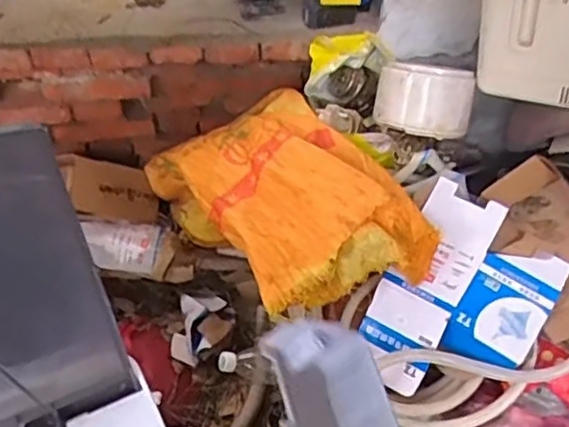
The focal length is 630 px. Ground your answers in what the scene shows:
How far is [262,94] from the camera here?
1392 millimetres

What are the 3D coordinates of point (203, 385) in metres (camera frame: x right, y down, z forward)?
(-0.168, 0.357, 1.314)

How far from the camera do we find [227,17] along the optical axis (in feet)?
4.060

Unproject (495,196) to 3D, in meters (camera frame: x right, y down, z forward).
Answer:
(0.395, -0.032, 1.183)

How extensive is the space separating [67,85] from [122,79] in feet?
0.382

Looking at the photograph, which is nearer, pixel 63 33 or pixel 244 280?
pixel 63 33

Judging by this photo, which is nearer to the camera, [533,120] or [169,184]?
[533,120]

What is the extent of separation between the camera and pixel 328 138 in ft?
3.863

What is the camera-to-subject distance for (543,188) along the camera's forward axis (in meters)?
1.160

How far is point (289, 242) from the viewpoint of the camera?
1.115 m

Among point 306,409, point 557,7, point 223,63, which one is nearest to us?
point 306,409

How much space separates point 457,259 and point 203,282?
1.897 ft

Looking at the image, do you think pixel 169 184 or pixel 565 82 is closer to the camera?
pixel 565 82

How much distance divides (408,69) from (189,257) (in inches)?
23.92

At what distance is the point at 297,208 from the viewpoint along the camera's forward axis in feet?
3.684

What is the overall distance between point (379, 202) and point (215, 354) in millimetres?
508

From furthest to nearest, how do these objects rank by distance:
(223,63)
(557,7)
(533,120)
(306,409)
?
(223,63)
(533,120)
(557,7)
(306,409)

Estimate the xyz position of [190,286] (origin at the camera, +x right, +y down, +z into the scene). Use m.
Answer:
(-0.211, 0.162, 1.411)

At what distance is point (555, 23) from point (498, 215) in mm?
342

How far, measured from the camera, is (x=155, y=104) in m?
1.408

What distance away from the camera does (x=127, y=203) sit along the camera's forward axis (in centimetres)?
139.3

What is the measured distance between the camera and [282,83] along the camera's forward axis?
1346 mm

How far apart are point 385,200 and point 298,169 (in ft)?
0.552
